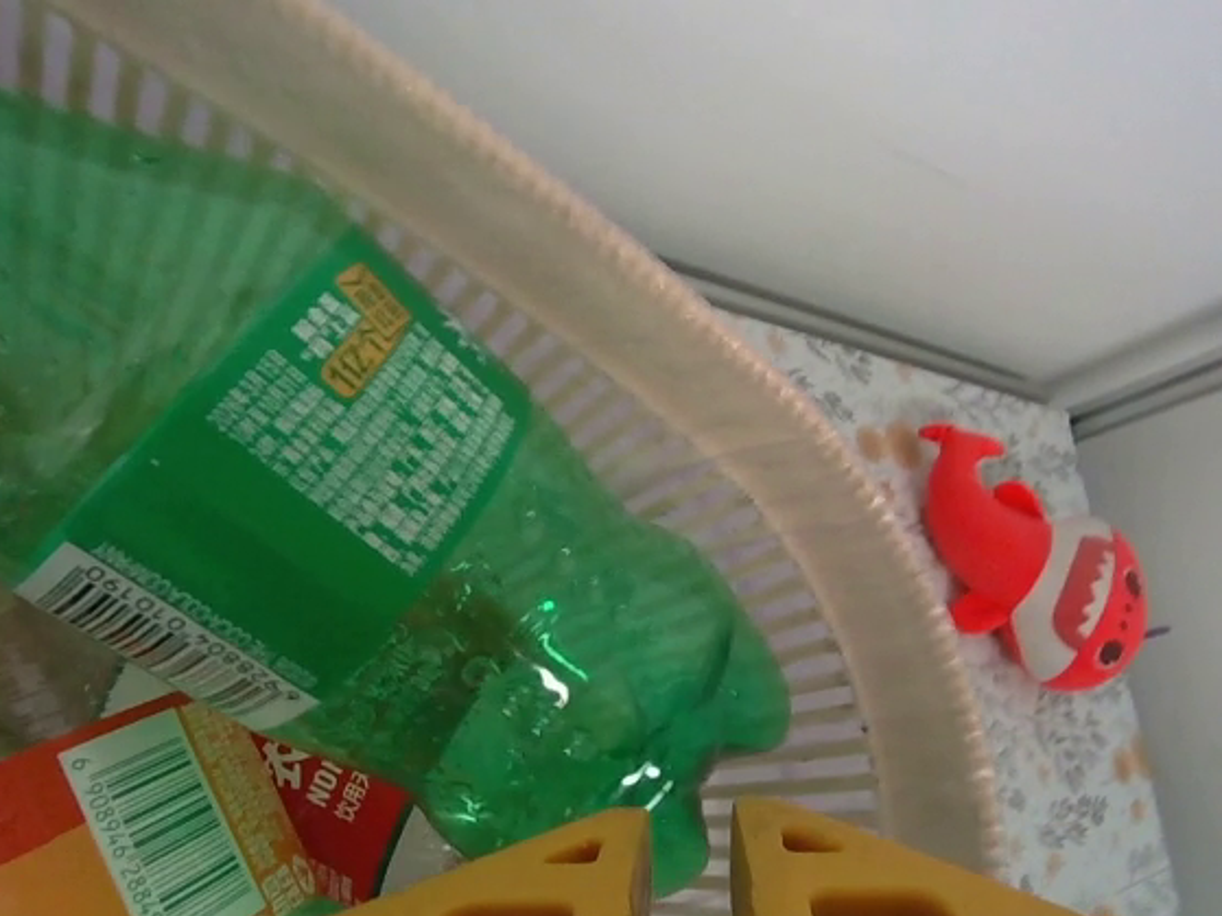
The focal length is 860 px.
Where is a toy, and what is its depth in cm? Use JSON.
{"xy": [1056, 589], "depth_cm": 59.8}
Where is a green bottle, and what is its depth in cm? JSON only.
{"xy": [263, 475], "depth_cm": 8.8}
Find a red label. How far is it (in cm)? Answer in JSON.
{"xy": [346, 814], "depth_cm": 14.7}
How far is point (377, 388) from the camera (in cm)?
9.5
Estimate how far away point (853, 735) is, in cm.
14.4
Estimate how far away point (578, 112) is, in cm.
46.3
